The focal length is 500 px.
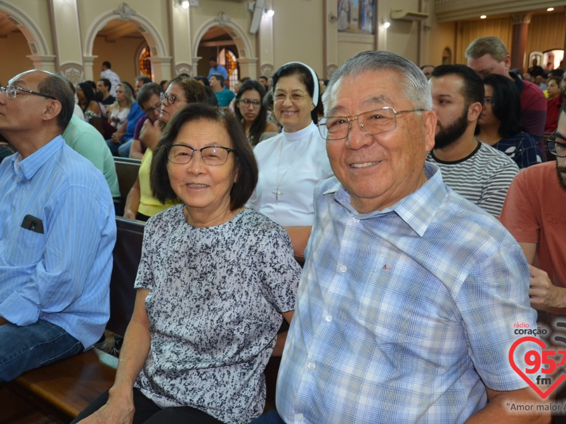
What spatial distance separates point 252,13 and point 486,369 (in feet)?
51.9

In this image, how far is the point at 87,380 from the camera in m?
2.07

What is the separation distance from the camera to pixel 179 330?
1.63m

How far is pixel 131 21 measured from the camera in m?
13.2

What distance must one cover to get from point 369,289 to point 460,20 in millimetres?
23264

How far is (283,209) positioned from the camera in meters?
2.71

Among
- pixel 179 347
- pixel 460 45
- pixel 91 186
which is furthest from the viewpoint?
pixel 460 45

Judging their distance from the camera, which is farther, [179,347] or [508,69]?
[508,69]

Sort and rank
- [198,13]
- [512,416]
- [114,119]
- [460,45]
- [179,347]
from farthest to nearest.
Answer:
[460,45] > [198,13] > [114,119] > [179,347] > [512,416]

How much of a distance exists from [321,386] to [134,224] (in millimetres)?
1315

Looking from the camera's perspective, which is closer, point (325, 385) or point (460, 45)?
point (325, 385)

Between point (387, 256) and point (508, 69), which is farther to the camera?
point (508, 69)

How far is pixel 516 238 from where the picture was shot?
1923 millimetres

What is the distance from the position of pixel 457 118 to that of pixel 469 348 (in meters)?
1.62

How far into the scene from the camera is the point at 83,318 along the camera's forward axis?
224 cm

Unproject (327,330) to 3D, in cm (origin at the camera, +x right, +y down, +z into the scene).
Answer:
(12, 32, 137)

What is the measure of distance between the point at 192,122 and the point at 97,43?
19.1 metres

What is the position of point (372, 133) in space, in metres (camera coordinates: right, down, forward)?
(0.24, -0.21, 1.36)

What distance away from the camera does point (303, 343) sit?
1.43 m

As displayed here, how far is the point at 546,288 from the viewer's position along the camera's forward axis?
146cm

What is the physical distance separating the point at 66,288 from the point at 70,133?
2.13 m

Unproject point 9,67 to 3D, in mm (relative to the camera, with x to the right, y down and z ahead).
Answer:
(-9234, -4887, 16963)

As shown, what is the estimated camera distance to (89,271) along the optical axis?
2242mm
